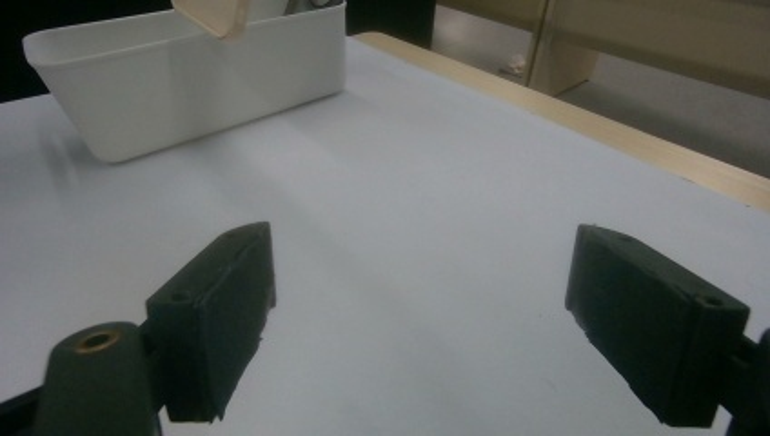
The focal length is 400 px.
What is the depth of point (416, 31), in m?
1.37
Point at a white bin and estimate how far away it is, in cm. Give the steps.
Position in the image: (153, 86)
Edges: (58, 99), (343, 53)
Span in the image = sqrt((343 - 58)^2 + (99 - 53)^2) = 289 px
True span ≈ 25.6 cm
Depth = focal length * true span / span in the image = 400 * 25.6 / 289 = 35.4 cm
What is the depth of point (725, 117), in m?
1.81
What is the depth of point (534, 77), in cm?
182.4
